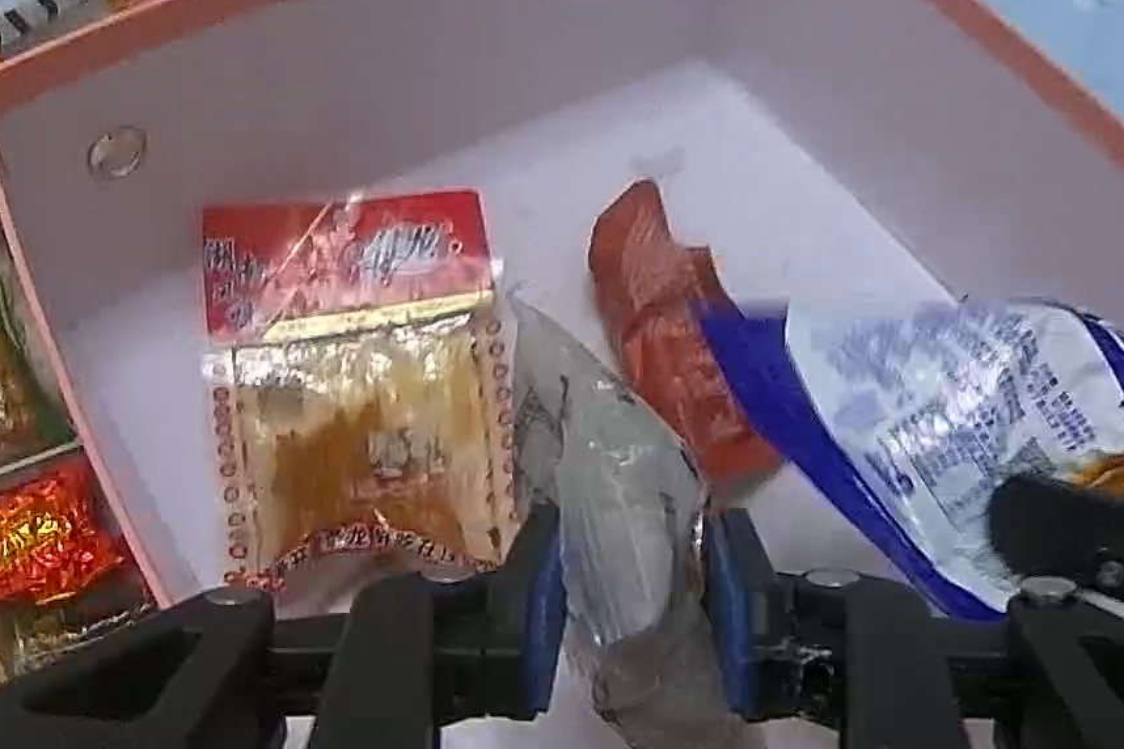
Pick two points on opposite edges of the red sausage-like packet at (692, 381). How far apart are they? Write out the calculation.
Actual size ≈ 11.5 cm
Opposite edges: (618, 195), (738, 494)
Size in the image = √((738 - 618)² + (494 - 195)²) = 322 px
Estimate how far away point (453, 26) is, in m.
0.33
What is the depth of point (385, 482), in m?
0.29
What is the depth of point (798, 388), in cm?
20.4
